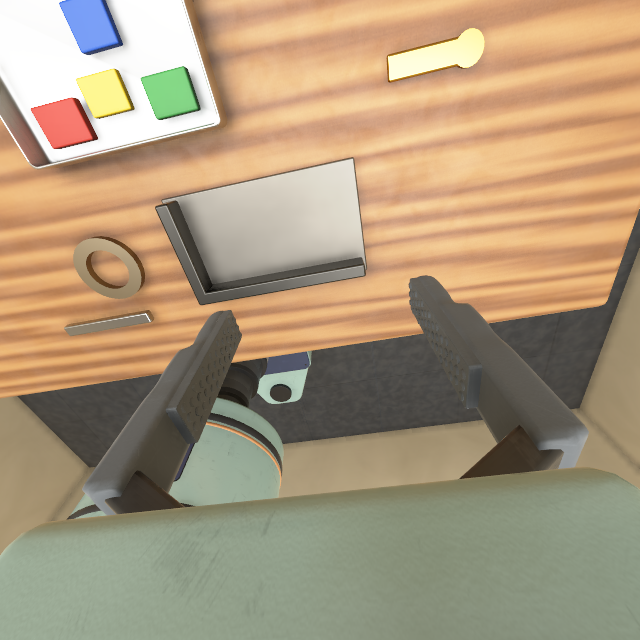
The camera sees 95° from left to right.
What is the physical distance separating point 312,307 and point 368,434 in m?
1.607

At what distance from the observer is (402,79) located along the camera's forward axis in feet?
0.976

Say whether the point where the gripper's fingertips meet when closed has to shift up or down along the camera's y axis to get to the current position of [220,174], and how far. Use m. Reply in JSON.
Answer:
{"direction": "up", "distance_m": 0.168}

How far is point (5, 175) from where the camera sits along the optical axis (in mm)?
348

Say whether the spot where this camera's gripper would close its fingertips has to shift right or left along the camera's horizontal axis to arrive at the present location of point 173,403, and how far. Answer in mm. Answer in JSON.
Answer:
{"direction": "left", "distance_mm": 43}

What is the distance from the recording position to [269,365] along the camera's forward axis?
124.4 cm

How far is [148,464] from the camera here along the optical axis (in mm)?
74

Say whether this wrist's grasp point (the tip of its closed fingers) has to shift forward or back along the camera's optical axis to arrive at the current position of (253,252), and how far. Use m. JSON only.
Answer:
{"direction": "forward", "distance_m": 0.255}

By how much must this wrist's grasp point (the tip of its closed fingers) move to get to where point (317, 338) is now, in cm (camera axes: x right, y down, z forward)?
(-0.4, 3.5, 33.3)

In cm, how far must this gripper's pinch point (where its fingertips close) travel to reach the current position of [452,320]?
6.0

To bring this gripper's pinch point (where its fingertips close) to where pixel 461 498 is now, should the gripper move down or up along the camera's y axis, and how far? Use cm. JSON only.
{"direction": "down", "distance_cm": 2.7}

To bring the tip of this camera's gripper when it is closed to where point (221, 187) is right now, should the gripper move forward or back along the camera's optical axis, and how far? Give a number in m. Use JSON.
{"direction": "forward", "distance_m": 0.214}

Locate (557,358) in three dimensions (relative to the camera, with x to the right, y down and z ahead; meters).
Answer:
(1.240, 0.201, 1.518)

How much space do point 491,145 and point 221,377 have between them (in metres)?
0.386

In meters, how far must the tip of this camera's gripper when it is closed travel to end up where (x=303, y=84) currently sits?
0.293

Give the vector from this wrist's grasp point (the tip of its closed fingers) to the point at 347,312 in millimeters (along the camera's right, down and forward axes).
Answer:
(41, -6, 308)

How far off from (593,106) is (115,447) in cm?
49.2

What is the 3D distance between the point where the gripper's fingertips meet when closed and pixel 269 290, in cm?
26.2

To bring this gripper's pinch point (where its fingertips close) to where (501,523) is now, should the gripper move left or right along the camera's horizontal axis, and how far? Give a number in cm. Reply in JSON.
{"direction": "right", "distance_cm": 2.0}

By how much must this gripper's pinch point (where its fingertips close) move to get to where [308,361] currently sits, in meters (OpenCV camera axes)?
(-0.049, 0.181, 1.098)
